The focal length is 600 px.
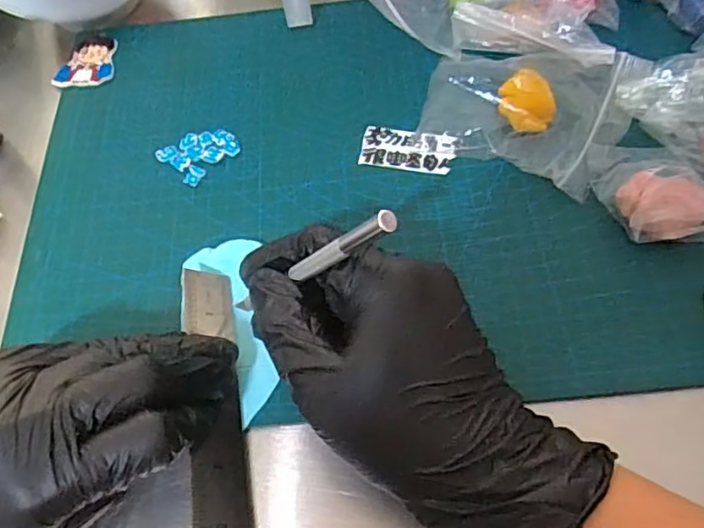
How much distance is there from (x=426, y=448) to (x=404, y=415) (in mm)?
13

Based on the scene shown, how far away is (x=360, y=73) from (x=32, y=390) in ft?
0.89

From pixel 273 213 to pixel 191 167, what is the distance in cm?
6.2

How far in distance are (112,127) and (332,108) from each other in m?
0.14

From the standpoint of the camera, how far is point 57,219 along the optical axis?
349 mm

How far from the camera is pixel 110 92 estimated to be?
15.82 inches

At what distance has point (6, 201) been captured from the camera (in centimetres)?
37.2

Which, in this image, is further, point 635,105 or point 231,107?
point 231,107

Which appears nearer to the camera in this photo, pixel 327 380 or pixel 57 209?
pixel 327 380

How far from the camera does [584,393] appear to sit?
28.0 centimetres

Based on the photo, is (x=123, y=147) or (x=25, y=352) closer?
(x=25, y=352)

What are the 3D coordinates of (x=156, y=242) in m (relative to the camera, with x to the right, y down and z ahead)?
(-0.110, -0.012, 0.340)

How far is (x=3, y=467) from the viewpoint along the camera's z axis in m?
0.21

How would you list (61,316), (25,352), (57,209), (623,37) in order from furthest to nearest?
(623,37) → (57,209) → (61,316) → (25,352)

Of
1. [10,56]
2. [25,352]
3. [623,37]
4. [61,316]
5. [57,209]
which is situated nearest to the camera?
[25,352]

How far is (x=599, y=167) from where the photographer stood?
32.6 cm

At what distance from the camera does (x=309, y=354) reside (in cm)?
22.6

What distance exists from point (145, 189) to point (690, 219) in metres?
0.29

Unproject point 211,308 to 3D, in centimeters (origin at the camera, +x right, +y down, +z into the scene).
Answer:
(-7.1, 2.2, 30.5)

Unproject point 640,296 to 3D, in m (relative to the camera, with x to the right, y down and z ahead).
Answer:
(0.141, 0.016, 0.296)

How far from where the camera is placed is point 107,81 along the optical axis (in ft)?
1.34

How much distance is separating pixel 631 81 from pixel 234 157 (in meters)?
0.23

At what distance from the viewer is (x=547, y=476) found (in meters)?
0.20
